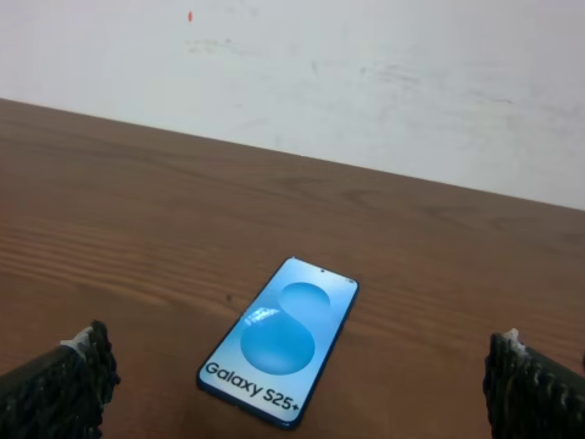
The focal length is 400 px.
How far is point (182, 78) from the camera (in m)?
0.563
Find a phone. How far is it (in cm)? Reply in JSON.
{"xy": [261, 370], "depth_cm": 26.8}
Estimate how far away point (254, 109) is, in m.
0.580
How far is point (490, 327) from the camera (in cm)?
35.7
